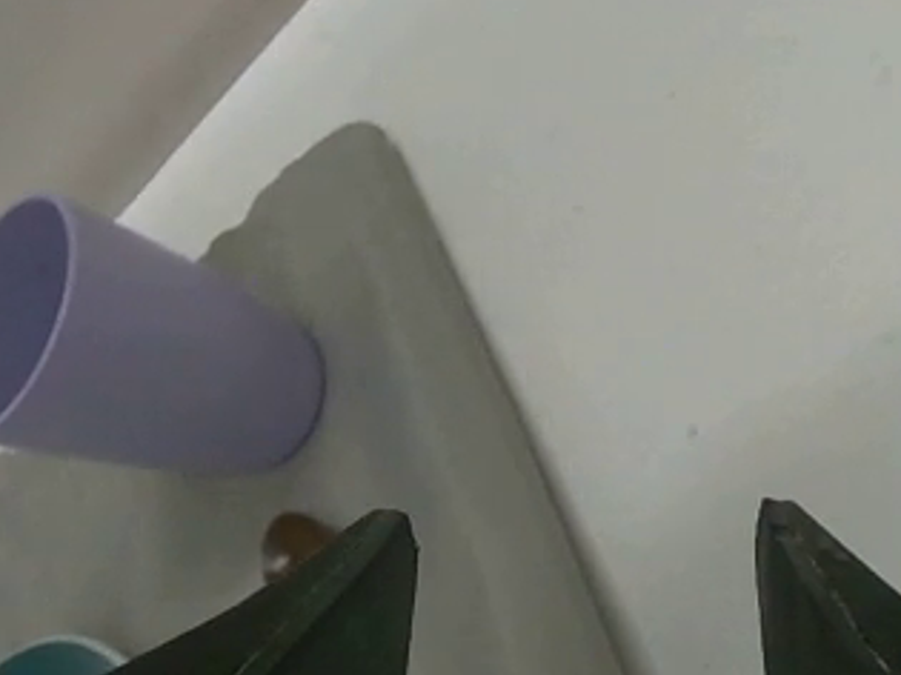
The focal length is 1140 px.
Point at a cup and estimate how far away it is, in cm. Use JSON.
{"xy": [92, 347], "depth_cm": 31.6}
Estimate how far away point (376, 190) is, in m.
0.411
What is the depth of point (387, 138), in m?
0.439
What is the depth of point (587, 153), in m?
0.370
